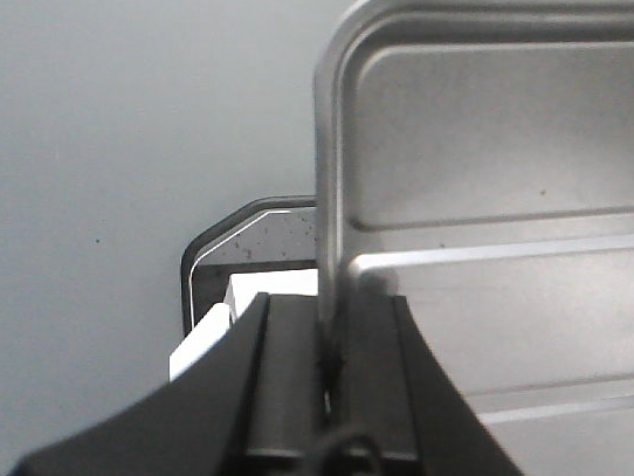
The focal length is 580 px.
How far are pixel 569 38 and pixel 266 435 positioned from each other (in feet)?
0.35

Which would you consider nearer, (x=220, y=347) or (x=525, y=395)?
(x=220, y=347)

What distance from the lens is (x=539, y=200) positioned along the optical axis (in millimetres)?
131

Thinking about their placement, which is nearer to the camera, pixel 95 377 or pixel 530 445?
pixel 530 445

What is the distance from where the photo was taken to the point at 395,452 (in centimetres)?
7.7

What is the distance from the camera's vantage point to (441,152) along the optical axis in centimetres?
12.4

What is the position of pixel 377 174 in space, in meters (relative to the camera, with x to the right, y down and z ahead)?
(0.013, -0.014, 0.125)

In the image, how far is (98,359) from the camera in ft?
3.46

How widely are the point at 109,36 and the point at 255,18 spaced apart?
0.22 m

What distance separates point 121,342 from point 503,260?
1.00 m

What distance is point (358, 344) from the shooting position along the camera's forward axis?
0.10m

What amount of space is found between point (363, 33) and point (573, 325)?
8.5 cm

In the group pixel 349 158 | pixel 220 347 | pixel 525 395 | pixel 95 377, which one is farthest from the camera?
pixel 95 377

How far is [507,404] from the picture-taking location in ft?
0.52

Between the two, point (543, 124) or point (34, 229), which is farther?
point (34, 229)

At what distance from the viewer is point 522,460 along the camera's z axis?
165mm

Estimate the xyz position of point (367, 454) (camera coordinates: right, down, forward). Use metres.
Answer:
(0.007, 0.029, 0.078)

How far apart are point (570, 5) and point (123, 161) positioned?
816mm

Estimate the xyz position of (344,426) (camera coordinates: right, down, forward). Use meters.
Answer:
(0.004, 0.027, 0.083)

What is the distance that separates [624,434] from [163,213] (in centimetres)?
81.8

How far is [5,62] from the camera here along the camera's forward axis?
94.5cm

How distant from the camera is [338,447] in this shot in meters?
0.08

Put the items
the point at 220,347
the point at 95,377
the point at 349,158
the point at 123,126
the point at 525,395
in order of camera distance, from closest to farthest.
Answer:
1. the point at 220,347
2. the point at 349,158
3. the point at 525,395
4. the point at 123,126
5. the point at 95,377
